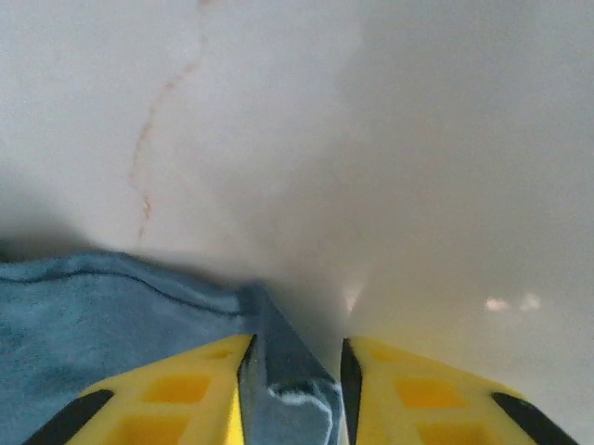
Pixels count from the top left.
Looking at this photo, would you say the slate-blue t-shirt located at <94, 316> is nearer to the camera than the table located at <390, 139>?
no

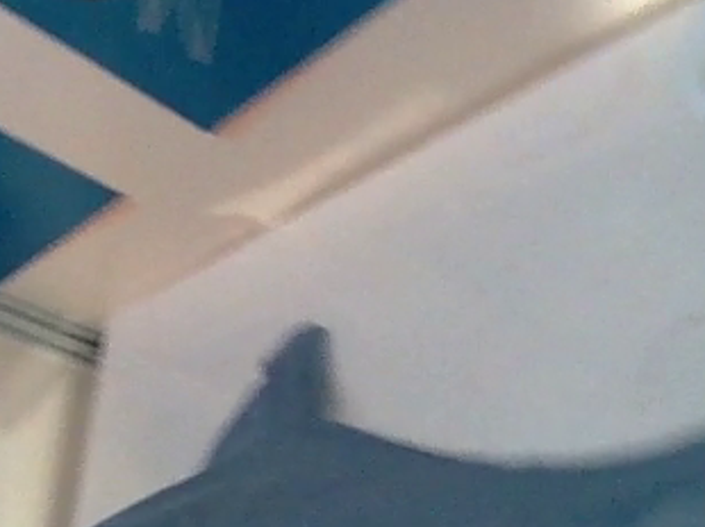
Looking at this photo, would you say pixel <249, 64> is nearer to the camera than pixel <280, 300>?
yes

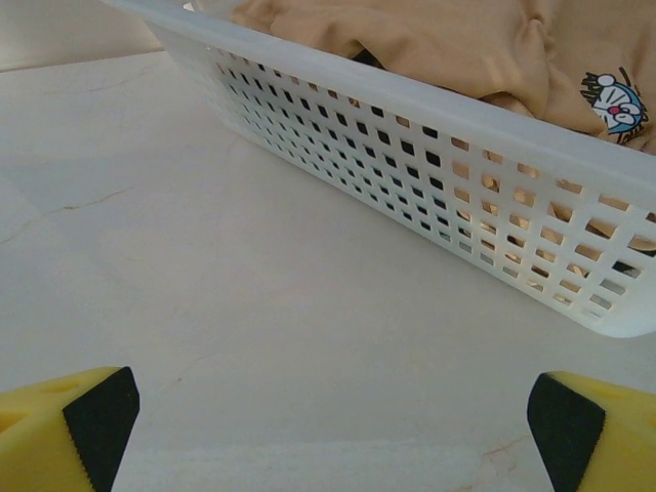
Looking at this photo, would you say pixel <559, 217> is nearer to the camera than pixel <278, 462>?
yes

